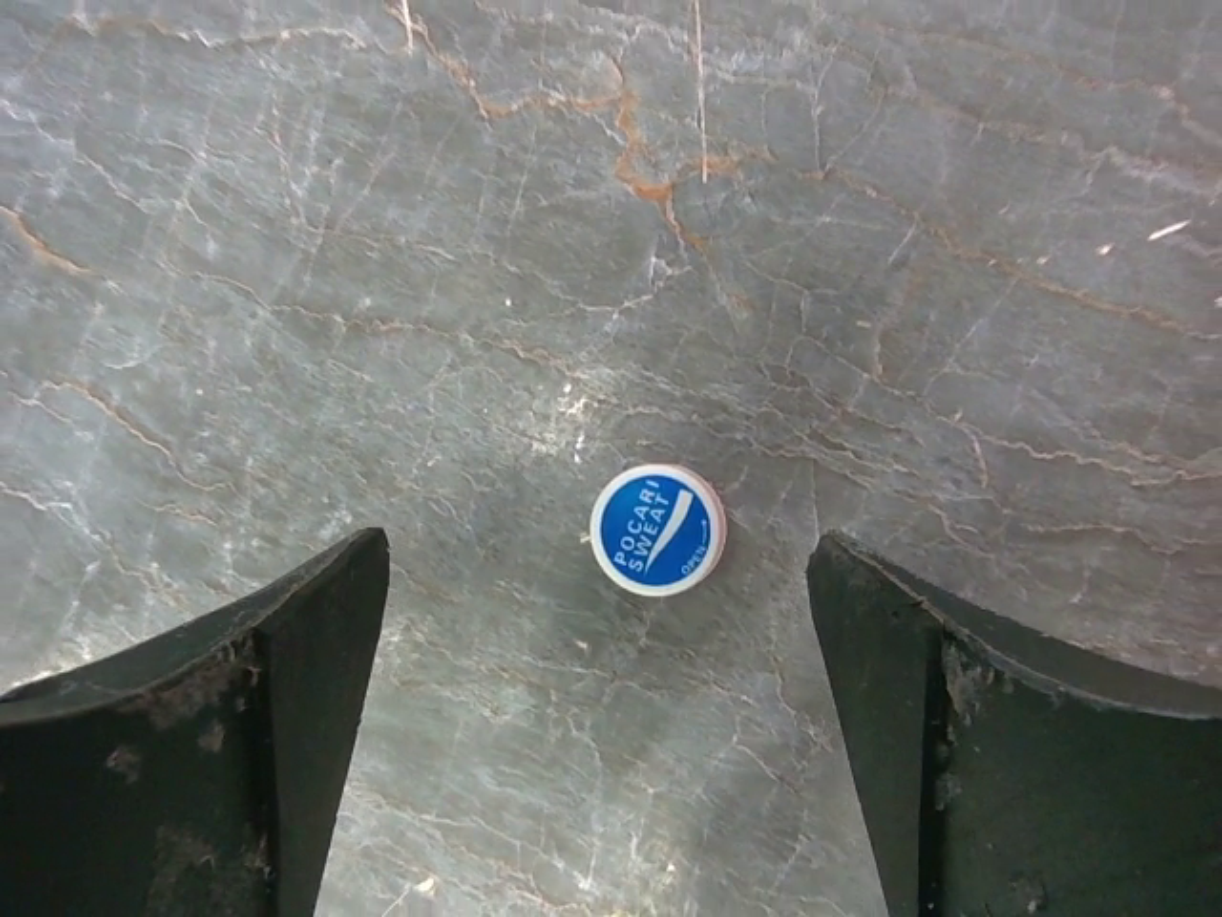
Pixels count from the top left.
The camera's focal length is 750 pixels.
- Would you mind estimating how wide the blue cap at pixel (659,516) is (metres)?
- 0.030 m
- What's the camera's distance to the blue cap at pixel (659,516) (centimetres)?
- 16.5 cm
